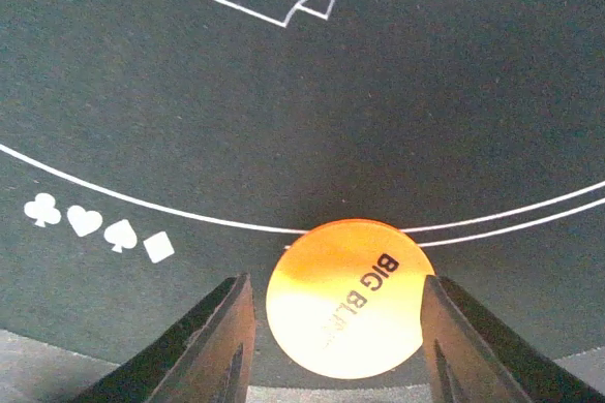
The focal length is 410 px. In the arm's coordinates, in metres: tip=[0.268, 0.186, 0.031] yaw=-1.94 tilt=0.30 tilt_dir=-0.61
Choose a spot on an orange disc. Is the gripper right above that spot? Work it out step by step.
Orange disc: at (345, 288)
Spot straight below the gripper: (333, 266)
Gap right in the picture ~ 0.004 m
Gap up in the picture ~ -0.007 m
Picture right, in the arm's axes = (cos(yaw), sin(yaw)) = (cos(-1.94), sin(-1.94)) = (-0.361, -0.933)
Picture up, in the arm's axes = (-sin(yaw), cos(yaw)) = (0.933, -0.361)
Move = gap right * picture right + gap up * picture up = 0.004 * (-0.361, -0.933) + (-0.007) * (0.933, -0.361) = (-0.008, -0.001) m
Goal = tip + move = (0.268, 0.186) + (-0.008, -0.001) = (0.260, 0.185) m
Length of the move = sqrt((-0.008)**2 + (-0.001)**2) = 0.008 m
Lined up (within 0.02 m)? 0.008 < 0.02, so yes
